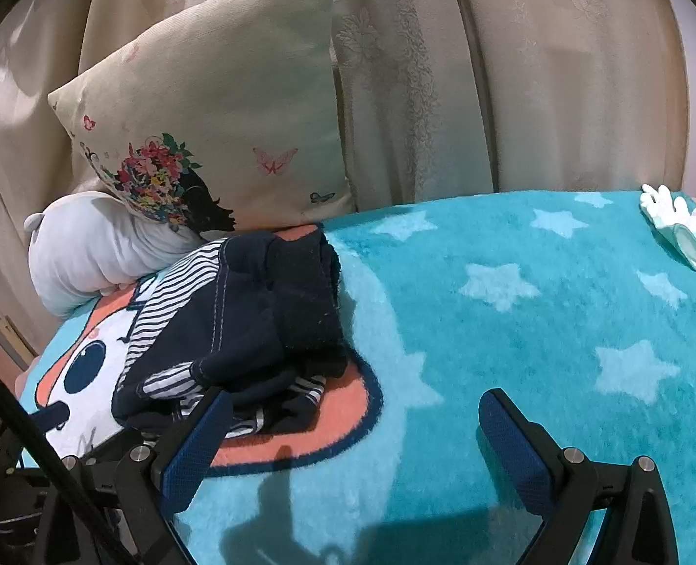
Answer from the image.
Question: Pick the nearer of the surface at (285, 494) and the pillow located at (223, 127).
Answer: the surface at (285, 494)

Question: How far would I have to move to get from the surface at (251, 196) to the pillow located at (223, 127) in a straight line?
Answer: 8.2cm

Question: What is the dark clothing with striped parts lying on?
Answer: It is lying on the fluffy blanket.

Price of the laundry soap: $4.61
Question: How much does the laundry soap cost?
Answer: The laundry soap costs $4.61.

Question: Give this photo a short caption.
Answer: Gripper over a starry blue bed

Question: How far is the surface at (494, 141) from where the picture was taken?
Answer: 28.8cm

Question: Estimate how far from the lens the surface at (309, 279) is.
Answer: 16.4cm

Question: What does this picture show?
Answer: A robot gripper is held over a blue star-patterned blanket with dark folded clothing and pillows on it, in front of beige curtains.

